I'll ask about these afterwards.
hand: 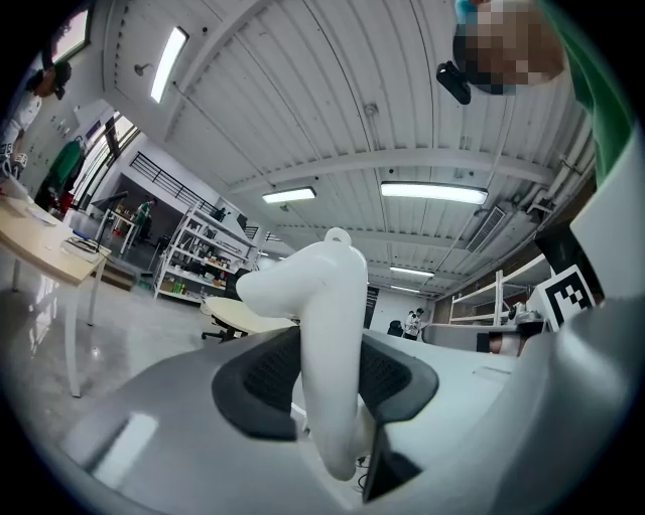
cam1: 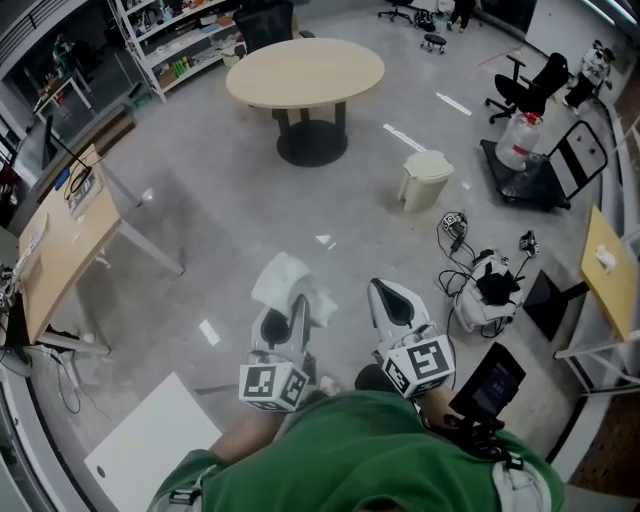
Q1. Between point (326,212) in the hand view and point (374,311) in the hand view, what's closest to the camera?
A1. Point (326,212) in the hand view.

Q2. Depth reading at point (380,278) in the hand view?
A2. 5.56 m.

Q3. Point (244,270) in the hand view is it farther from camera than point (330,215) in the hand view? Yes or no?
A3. No.

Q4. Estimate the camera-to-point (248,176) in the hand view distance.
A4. 2.76 m.

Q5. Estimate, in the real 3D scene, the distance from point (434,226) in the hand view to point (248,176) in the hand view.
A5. 3.81 m.

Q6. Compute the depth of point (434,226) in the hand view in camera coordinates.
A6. 2.42 m.

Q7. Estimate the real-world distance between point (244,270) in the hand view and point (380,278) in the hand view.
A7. 4.84 m.

